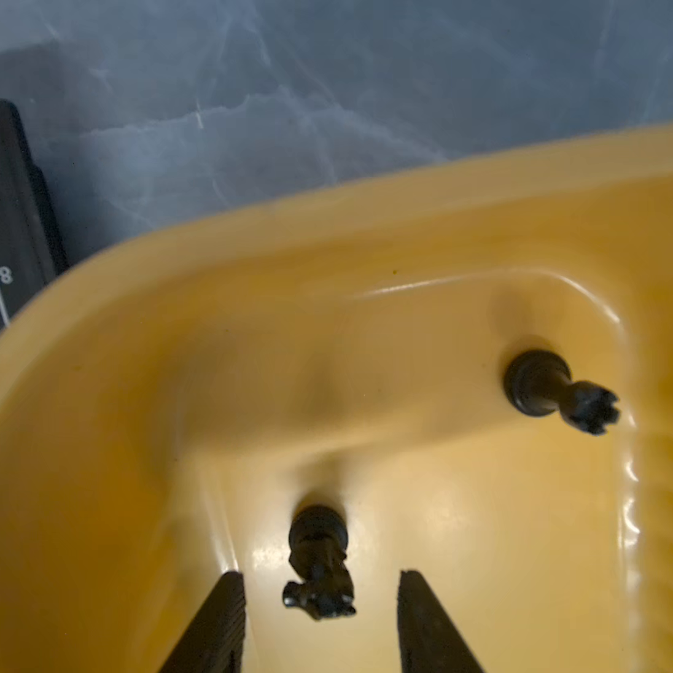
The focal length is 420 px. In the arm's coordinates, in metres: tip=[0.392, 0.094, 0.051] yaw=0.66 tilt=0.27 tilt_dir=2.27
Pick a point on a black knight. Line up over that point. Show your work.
Black knight: pixel (319, 568)
Going straight down, the gripper lands at: (316, 543)
Offset right in the picture ~ 0.001 m
Offset up in the picture ~ -0.004 m
Picture right, in the arm's axes = (cos(yaw), sin(yaw)) = (cos(0.66), sin(0.66)) = (0.790, 0.613)
Picture up, in the arm's axes = (-sin(yaw), cos(yaw)) = (-0.613, 0.790)
Move = offset right * picture right + offset up * picture up = 0.001 * (0.790, 0.613) + (-0.004) * (-0.613, 0.790) = (0.003, -0.003) m
Target = tip + move = (0.392, 0.094) + (0.003, -0.003) = (0.395, 0.091) m
Distance to move = sqrt(0.003**2 + (-0.003)**2) = 0.004 m
Already lined up (within 0.02 m)? 0.004 < 0.02, so yes
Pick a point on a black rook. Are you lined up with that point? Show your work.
Black rook: pixel (559, 392)
Going straight down, the gripper lands at: (316, 543)
Offset right in the picture ~ 0.060 m
Offset up in the picture ~ 0.040 m
Picture right, in the arm's axes = (cos(yaw), sin(yaw)) = (cos(0.66), sin(0.66)) = (0.790, 0.613)
Picture up, in the arm's axes = (-sin(yaw), cos(yaw)) = (-0.613, 0.790)
Move = offset right * picture right + offset up * picture up = 0.060 * (0.790, 0.613) + 0.040 * (-0.613, 0.790) = (0.023, 0.068) m
Target = tip + move = (0.392, 0.094) + (0.023, 0.068) = (0.415, 0.162) m
Distance to move = sqrt(0.023**2 + 0.068**2) = 0.072 m
Lined up (within 0.02 m)? 0.072 >= 0.02, so no
